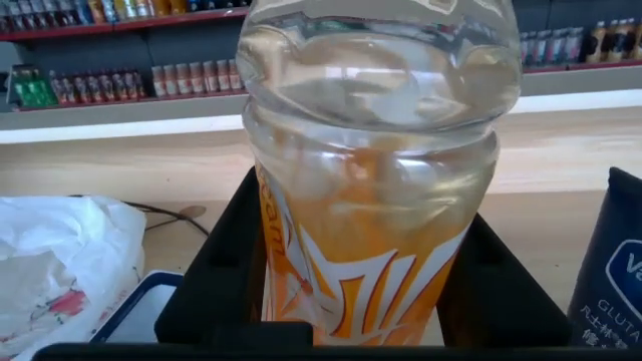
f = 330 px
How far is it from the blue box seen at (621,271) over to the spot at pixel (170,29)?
Roughly 219.2 cm in a straight line.
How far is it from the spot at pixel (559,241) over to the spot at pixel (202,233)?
Roughly 48.4 cm in a straight line.
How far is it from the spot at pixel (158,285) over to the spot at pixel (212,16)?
Roughly 172.7 cm in a straight line.
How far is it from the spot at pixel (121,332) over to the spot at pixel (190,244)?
Roughly 22.2 cm in a straight line.
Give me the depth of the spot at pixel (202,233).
Looks like 49.2 cm.
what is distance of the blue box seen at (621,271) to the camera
The depth is 14.4 cm.
